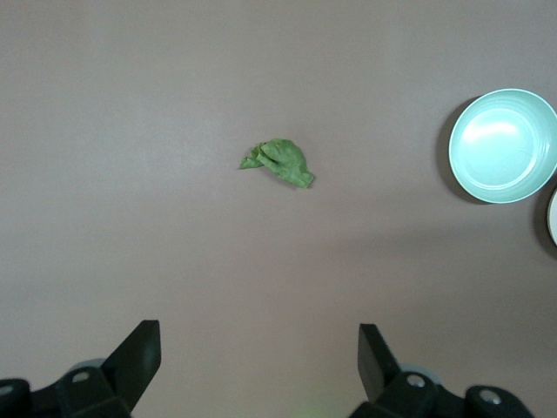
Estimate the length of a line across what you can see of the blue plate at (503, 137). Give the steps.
Physical span ≈ 19.8 cm
Edge pixels: (503, 90), (503, 203)
Span in pixels = 203 - 90 = 113 px
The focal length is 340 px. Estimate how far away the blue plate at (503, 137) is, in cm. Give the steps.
Depth = focal length × physical span / span in pixels = 340 × 19.8 / 113 = 59.6 cm
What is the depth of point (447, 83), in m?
0.60
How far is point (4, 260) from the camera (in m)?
0.65
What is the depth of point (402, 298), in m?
0.65
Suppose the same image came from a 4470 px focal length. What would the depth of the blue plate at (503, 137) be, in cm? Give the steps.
Depth = focal length × physical span / span in pixels = 4470 × 19.8 / 113 = 783.2 cm
